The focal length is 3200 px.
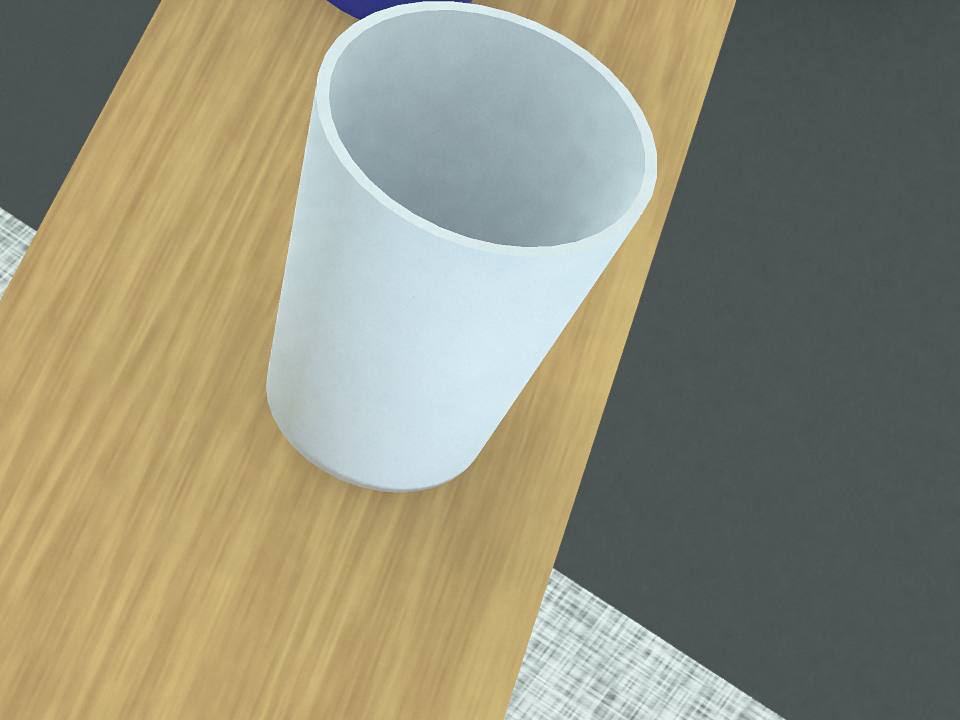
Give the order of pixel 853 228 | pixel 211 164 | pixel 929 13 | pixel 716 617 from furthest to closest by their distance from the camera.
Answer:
pixel 929 13, pixel 853 228, pixel 716 617, pixel 211 164

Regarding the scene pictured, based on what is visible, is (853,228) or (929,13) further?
(929,13)

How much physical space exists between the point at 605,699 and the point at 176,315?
0.62 m

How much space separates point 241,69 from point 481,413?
6.11 inches

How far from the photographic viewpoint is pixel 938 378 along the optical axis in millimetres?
2794

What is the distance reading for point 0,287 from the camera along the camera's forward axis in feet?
4.76

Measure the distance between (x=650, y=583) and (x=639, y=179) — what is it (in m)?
1.81

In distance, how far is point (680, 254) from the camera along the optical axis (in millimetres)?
2804

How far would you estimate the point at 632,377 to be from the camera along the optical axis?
8.818ft

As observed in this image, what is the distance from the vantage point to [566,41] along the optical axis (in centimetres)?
76.5

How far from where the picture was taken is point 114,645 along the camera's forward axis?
0.74 metres

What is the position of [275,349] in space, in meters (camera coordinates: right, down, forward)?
(-0.050, -0.003, 0.786)

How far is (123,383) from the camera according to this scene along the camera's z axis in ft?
2.59

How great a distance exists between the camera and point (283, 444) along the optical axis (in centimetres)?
79.1

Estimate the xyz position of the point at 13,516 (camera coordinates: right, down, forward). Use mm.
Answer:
(-110, 37, 752)

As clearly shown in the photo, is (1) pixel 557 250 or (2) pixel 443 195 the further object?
(2) pixel 443 195

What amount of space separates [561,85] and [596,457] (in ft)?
6.08

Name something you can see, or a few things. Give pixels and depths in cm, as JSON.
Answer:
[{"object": "cup", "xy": [414, 295], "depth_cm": 72.6}]
